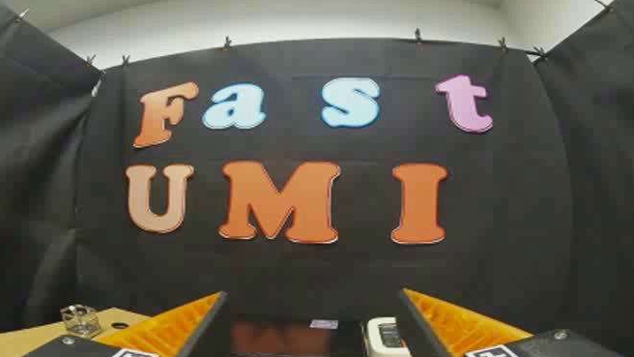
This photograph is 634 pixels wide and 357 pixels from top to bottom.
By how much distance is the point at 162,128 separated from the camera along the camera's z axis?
3.287ft

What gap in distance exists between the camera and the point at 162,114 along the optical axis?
1012 mm

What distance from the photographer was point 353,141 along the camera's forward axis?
36.08 inches

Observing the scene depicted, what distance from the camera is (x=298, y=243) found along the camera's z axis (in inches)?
34.70

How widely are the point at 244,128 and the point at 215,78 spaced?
10.20 inches

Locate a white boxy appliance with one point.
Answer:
(392, 356)

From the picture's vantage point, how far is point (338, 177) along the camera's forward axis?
2.956ft

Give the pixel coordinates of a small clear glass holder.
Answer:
(80, 320)

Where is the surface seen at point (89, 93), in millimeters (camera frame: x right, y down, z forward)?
(-962, -423, 1042)

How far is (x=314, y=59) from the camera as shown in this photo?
0.986m

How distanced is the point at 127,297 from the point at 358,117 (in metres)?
1.067

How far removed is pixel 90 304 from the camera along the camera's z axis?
0.922 metres

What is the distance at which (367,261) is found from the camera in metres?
0.851

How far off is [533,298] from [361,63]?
1.036 metres

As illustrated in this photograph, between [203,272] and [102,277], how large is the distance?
0.464 m

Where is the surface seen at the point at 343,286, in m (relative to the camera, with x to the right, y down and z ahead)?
(0.076, 0.350, 0.845)
